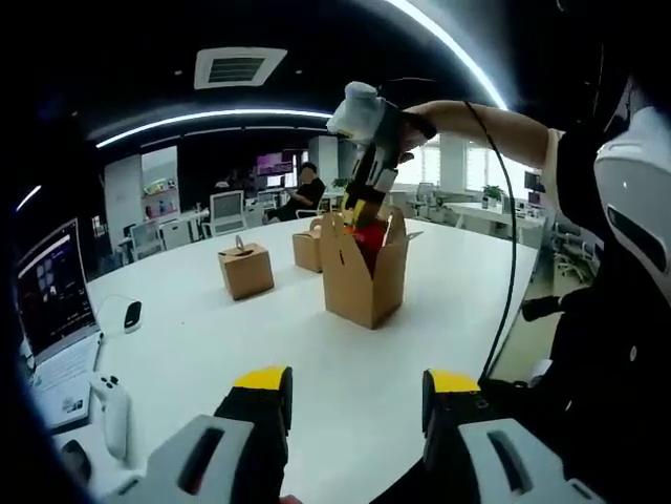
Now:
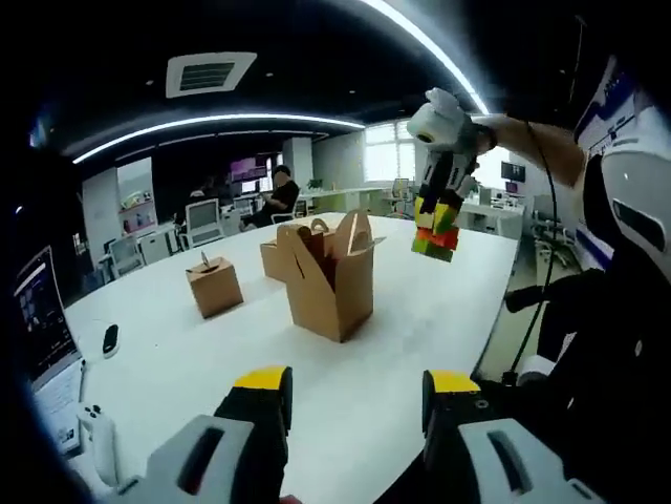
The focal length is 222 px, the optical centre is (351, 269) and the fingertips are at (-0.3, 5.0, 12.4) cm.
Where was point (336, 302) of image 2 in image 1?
[372, 290]
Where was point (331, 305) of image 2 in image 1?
[367, 292]
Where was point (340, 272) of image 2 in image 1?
[380, 260]
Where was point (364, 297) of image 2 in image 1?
[396, 288]
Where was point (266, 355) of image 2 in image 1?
[295, 339]
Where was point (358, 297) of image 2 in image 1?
[391, 287]
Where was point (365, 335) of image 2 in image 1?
[395, 324]
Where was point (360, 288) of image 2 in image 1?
[394, 278]
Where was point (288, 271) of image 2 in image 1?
[329, 257]
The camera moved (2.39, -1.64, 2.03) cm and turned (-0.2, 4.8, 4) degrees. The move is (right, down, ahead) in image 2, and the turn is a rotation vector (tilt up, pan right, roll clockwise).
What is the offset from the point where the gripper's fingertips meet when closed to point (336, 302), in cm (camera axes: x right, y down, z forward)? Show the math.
In image 1: (372, 290)
Lens distortion: small
Without the rotation = (372, 290) rotated by (0.2, -4.8, -4) degrees = (355, 288)
Disparity in x = 355 - 336 = 19 px
Pixels from centre = 355 - 351 = 4 px
Depth = (focal length * move right - pixels from centre * move ahead) / disparity = (222 * 2.39 - 4 * 2.03) / 19 = (530.58 - 8.12) / 19 = 522.46 / 19 = 27.5 cm
Right of the camera = (x - centre x) * depth / focal length = (336 - 351) * 27.5 / 222 = -1.9 cm
Down from the camera = (y - centre y) * depth / focal length = (302 - 269) * 27.5 / 222 = 4.1 cm
From the fingertips = (right, down, depth) - fingertips = (-1.9, 4.1, 27.5) - (-0.3, 5.0, 12.4) = (-1.6, -0.9, 15.1) cm
Between the fingers? no
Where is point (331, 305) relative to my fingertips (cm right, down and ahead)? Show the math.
In image 1: (367, 292)
Lens distortion: small
Without the rotation = (367, 292) rotated by (0.2, -4.8, -4) degrees = (350, 291)
Disparity in x = 350 - 331 = 19 px
Pixels from centre = 350 - 351 = -1 px
Depth = (focal length * move right - pixels from centre * move ahead) / disparity = (222 * 2.39 - (-1) * 2.03) / 19 = (530.58 - (-2.03)) / 19 = 532.61 / 19 = 28.0 cm
Right of the camera = (x - centre x) * depth / focal length = (331 - 351) * 28.0 / 222 = -2.5 cm
Down from the camera = (y - centre y) * depth / focal length = (305 - 269) * 28.0 / 222 = 4.5 cm
From the fingertips = (right, down, depth) - fingertips = (-2.5, 4.5, 28.0) - (-0.3, 5.0, 12.4) = (-2.2, -0.5, 15.6) cm
Between the fingers? no
